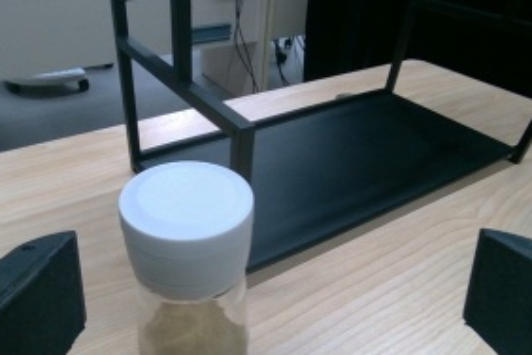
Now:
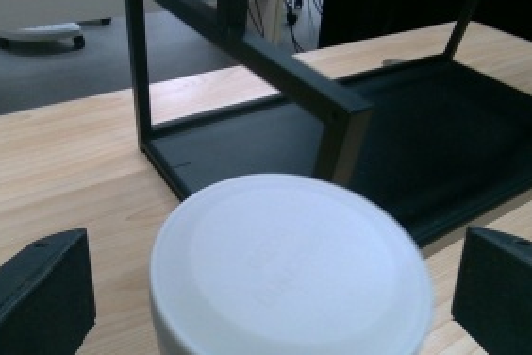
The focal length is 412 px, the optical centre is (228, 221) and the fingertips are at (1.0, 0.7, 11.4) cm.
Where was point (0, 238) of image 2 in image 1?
[27, 234]
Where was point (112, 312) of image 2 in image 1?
[109, 281]
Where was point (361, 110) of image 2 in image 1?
[247, 128]
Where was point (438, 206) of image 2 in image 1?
[359, 204]
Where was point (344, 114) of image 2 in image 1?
[238, 131]
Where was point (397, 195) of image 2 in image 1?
[328, 197]
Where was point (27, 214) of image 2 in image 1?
[45, 217]
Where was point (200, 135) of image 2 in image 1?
[179, 156]
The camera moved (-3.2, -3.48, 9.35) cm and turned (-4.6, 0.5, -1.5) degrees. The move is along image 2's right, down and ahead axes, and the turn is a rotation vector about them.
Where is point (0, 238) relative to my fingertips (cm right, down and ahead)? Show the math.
Same point in image 1: (27, 234)
Lens distortion: small
With the camera's turn undone = (27, 234) rotated by (4.6, -0.5, 1.5) degrees = (22, 196)
Parallax in y = 196 − 238 = -42 px
Pixels from centre = 196 − 221 = -25 px
Depth = (focal length × move down − pixels from centre × move ahead) ÷ parallax = (412 × (-3.48) − (-25) × 9.35) ÷ (-42) = (-1433.76 − (-233.75)) ÷ (-42) = -1200.01 ÷ (-42) = 28.6 cm
Right of the camera = (x − centre x) × depth ÷ focal length = (0 − 228) × 28.6 ÷ 412 = -15.8 cm
Down from the camera = (y − centre y) × depth ÷ focal length = (238 − 221) × 28.6 ÷ 412 = 1.2 cm
Offset = (right, down, depth) − fingertips = (-15.8, 1.2, 28.6) − (1.0, 0.7, 11.4) = (-16.8, 0.5, 17.2) cm
Would the fingertips close on that exact spot? no
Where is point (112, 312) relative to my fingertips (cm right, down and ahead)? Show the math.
Same point in image 1: (109, 281)
Lens distortion: small
With the camera's turn undone = (109, 281) rotated by (4.6, -0.5, 1.5) degrees = (105, 245)
Parallax in y = 245 − 312 = -67 px
Pixels from centre = 245 − 221 = 24 px
Depth = (focal length × move down − pixels from centre × move ahead) ÷ parallax = (412 × (-3.48) − 24 × 9.35) ÷ (-67) = (-1433.76 − 224.4) ÷ (-67) = -1658.16 ÷ (-67) = 24.7 cm
Right of the camera = (x − centre x) × depth ÷ focal length = (112 − 228) × 24.7 ÷ 412 = -7.0 cm
Down from the camera = (y − centre y) × depth ÷ focal length = (312 − 221) × 24.7 ÷ 412 = 5.5 cm
Offset = (right, down, depth) − fingertips = (-7.0, 5.5, 24.7) − (1.0, 0.7, 11.4) = (-8.0, 4.8, 13.3) cm
Would the fingertips close on that exact spot? no
